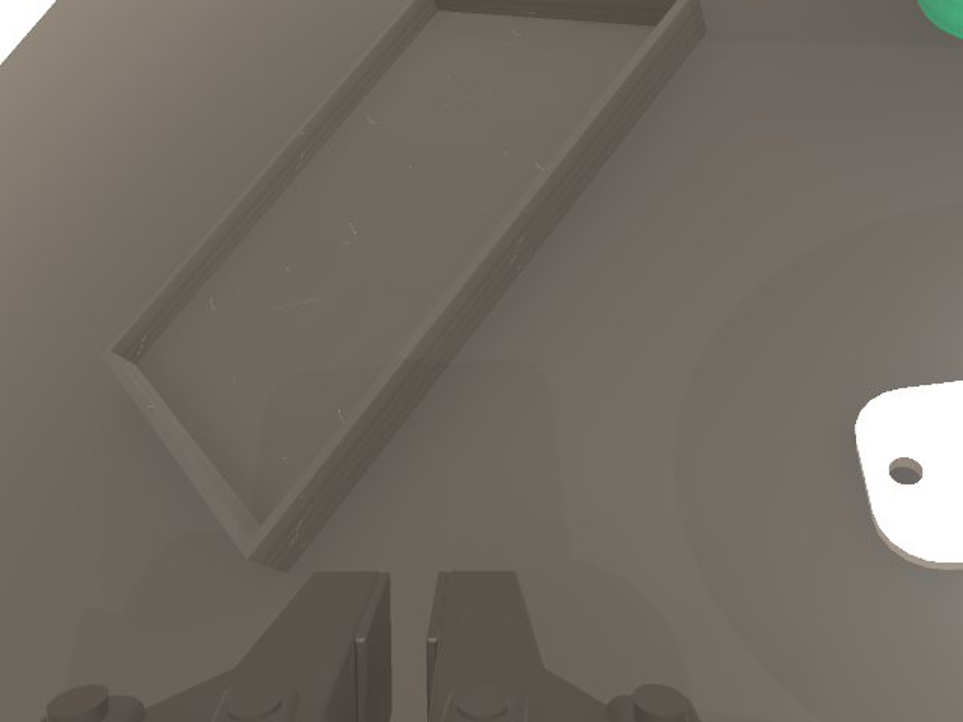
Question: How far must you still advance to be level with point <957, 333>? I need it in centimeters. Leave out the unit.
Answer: 1.0

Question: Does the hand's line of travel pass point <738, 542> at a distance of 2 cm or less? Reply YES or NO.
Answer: NO

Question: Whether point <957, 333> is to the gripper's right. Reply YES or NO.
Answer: YES

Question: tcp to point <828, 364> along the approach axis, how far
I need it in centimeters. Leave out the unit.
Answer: 1.6

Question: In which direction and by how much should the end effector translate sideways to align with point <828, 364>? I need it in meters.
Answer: right by 0.065

